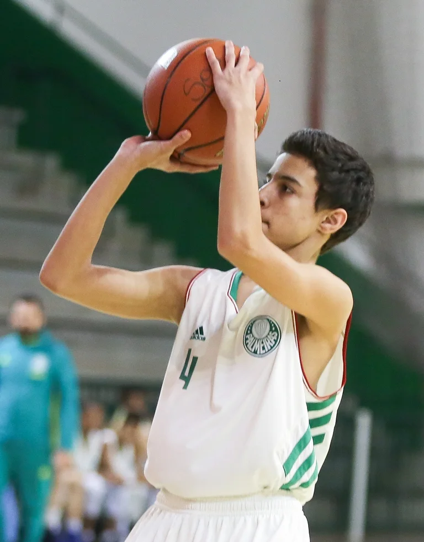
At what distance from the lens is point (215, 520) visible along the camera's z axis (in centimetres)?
389

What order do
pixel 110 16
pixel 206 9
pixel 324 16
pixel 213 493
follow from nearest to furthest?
1. pixel 213 493
2. pixel 324 16
3. pixel 206 9
4. pixel 110 16

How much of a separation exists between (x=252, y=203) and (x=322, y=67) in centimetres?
578

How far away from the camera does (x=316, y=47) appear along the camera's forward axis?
31.1ft

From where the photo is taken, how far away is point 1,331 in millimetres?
13586

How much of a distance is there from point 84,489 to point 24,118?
15.1 feet

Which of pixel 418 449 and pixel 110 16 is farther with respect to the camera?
pixel 110 16

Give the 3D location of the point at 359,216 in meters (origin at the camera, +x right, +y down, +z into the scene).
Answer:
(0.37, -0.14, 4.39)

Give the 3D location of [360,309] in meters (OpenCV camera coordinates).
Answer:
(0.96, 0.25, 11.18)

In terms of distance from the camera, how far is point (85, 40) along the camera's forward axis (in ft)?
48.6

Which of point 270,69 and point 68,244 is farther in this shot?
point 270,69

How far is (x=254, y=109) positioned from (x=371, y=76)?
558 centimetres

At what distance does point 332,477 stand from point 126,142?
869 centimetres

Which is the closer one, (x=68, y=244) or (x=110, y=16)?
(x=68, y=244)

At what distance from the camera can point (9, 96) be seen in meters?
15.4

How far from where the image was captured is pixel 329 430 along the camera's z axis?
14.0ft

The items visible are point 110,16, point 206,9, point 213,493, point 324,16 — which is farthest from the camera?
point 110,16

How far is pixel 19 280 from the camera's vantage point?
46.9ft

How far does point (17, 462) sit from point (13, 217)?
13.3ft

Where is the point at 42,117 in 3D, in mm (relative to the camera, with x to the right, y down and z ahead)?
(-1490, -1351, 15164)

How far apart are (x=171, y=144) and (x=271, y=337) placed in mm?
514

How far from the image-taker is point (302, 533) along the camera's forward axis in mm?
3986

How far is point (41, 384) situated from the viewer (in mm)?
11109
